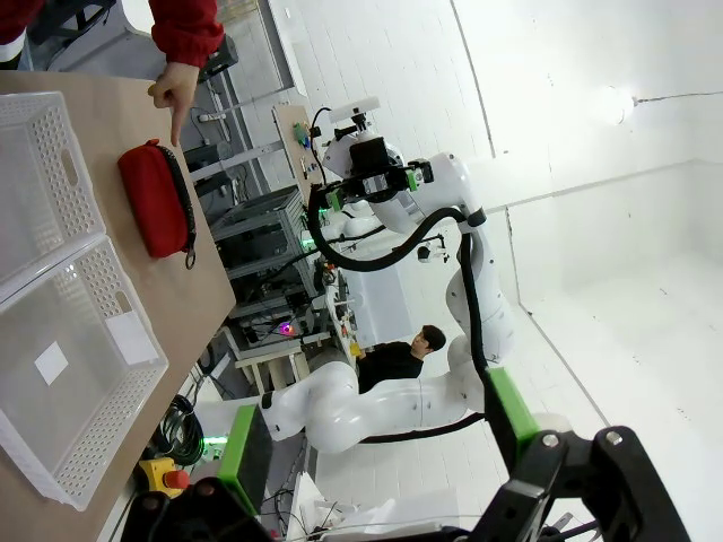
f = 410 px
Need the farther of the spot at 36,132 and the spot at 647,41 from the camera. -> the spot at 647,41
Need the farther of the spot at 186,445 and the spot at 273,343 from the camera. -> the spot at 273,343
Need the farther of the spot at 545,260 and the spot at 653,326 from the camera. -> the spot at 545,260
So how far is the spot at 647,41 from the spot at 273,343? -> around 15.3 ft
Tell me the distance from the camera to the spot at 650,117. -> around 11.1 ft
